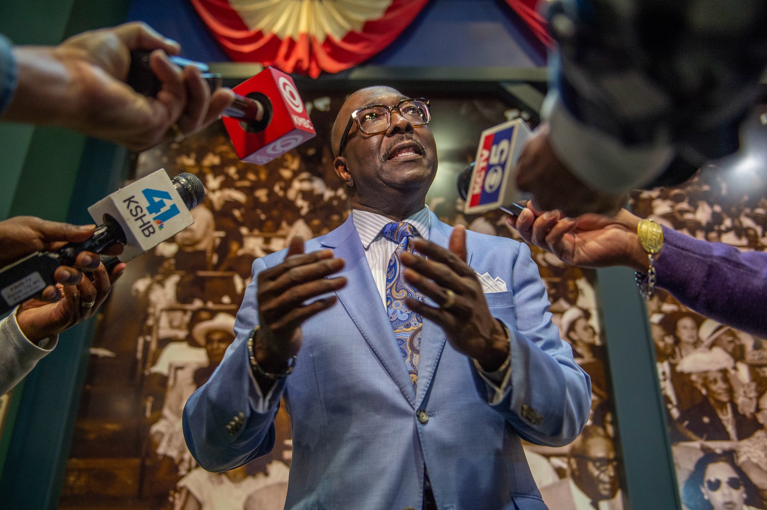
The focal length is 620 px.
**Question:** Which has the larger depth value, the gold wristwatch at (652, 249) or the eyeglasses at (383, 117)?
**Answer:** the eyeglasses

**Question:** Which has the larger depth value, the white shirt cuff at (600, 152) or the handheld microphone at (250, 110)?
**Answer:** the handheld microphone

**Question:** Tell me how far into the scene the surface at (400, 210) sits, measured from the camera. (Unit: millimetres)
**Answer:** about 924 millimetres

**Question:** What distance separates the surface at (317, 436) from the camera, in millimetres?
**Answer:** about 697 millimetres

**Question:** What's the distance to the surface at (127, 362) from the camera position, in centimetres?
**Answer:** about 125.8 centimetres

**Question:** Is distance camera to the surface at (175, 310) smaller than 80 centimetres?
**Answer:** no

